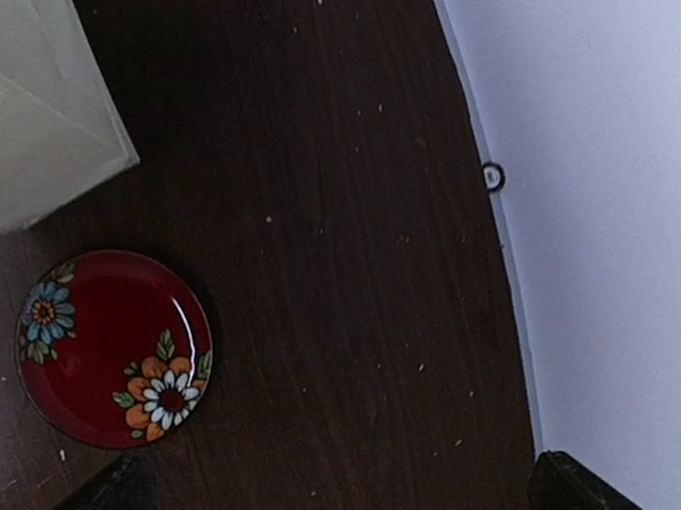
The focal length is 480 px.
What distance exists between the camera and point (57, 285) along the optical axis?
0.32m

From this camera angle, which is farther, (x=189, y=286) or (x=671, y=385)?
(x=671, y=385)

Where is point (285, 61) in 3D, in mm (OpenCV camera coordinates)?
(-54, -191, 443)

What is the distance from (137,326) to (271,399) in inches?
5.36

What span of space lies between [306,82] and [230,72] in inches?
3.11

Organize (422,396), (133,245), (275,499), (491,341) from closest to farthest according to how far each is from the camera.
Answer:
(133,245)
(275,499)
(422,396)
(491,341)

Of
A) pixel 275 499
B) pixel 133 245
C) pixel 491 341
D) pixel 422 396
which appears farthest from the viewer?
pixel 491 341

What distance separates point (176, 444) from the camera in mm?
368

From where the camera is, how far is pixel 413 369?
492 mm

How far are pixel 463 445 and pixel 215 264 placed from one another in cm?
35.4

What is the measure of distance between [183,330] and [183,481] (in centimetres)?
13.5

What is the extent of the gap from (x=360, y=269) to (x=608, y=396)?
355mm

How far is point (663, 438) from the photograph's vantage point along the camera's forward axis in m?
0.45

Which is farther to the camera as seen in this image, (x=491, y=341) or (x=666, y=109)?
(x=491, y=341)

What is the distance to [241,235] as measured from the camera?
411 millimetres

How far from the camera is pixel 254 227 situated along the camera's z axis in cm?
41.7

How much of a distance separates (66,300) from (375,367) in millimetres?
294

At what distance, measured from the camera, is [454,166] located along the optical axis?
0.54 metres

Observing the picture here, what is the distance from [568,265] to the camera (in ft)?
1.75

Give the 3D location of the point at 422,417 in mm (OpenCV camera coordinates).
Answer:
(88, 177, 495)

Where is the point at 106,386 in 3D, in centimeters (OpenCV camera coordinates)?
(-18.4, 10.5, 33.7)

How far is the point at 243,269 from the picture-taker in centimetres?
41.0

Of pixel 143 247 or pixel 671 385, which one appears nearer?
pixel 143 247
